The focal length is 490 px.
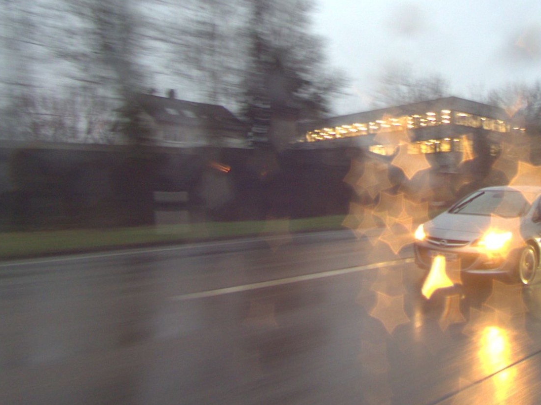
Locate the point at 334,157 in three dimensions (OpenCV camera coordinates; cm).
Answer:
(344, -228, 2578)

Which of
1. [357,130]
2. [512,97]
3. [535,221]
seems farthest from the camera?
[512,97]

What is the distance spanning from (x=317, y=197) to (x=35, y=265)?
14.7 m

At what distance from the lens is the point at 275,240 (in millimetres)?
12169

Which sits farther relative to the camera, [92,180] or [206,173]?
[206,173]

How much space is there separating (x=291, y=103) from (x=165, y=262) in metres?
13.8

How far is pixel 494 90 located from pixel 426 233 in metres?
44.5

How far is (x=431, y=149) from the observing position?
36.1 meters

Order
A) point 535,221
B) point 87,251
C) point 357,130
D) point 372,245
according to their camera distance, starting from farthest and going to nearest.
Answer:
point 357,130, point 372,245, point 87,251, point 535,221

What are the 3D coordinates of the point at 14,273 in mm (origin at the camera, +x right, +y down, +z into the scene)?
(-4079, 1080, 8181)

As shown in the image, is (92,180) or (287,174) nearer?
(92,180)

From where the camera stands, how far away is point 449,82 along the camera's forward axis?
33.0 meters

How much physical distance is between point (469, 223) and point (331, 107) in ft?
52.4

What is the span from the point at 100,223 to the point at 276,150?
30.7 ft

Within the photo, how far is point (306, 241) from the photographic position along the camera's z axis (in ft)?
39.2

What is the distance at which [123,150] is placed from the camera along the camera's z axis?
53.5 ft

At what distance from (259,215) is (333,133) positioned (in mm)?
7057

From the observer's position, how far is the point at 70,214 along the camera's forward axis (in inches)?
685

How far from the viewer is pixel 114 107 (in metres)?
15.8

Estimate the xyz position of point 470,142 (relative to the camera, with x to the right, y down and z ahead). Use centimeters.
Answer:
(1476, -424, 3514)

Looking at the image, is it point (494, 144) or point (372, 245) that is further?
point (494, 144)

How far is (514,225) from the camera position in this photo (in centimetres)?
711

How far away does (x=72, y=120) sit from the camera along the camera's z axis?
18172 mm
